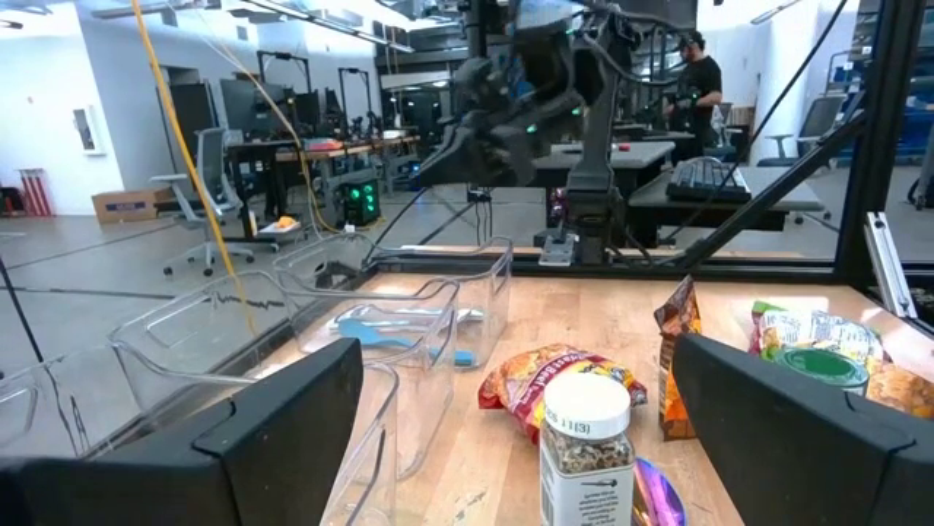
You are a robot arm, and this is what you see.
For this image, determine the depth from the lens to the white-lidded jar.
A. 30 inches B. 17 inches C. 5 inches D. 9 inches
D. 9 inches
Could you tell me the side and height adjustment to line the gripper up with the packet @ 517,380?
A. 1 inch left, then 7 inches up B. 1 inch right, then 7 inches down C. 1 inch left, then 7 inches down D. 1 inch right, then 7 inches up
B. 1 inch right, then 7 inches down
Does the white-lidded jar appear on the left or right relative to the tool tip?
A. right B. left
A. right
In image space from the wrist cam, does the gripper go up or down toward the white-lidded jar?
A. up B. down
B. down
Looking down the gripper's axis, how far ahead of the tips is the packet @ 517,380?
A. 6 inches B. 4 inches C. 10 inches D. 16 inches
C. 10 inches
